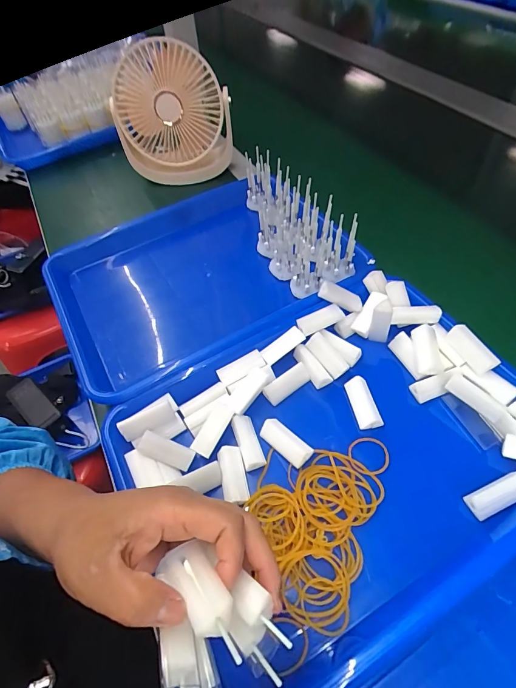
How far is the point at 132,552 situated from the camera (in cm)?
19.4

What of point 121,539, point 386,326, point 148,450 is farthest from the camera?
point 386,326

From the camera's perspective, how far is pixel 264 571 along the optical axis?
0.669 ft

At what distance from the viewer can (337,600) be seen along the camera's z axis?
248mm

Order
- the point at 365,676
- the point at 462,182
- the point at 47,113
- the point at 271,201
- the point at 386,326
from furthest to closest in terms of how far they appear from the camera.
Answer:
the point at 462,182, the point at 47,113, the point at 271,201, the point at 386,326, the point at 365,676

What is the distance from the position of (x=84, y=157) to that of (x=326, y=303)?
0.502 metres

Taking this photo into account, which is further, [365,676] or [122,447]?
[122,447]

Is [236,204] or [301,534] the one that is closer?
[301,534]

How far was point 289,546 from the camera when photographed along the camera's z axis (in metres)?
0.259

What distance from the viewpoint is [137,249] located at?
1.566ft

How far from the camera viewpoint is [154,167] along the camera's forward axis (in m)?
0.539

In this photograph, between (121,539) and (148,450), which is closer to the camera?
(121,539)

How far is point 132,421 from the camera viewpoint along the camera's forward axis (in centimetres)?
30.6

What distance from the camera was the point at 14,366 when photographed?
2.891 ft

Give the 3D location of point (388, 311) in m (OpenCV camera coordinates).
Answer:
(0.122, -0.030, 0.340)

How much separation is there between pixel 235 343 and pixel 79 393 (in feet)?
1.755

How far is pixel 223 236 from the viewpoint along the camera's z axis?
50.1 centimetres

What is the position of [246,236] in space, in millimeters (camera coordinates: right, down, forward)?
(-15, -145, 491)

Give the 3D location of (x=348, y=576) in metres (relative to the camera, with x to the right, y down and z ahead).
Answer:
(0.063, 0.162, 0.254)

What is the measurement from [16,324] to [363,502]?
0.898m

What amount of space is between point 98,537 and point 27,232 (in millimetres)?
1080

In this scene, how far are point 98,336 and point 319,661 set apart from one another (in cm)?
33.2

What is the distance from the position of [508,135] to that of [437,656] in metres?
1.410
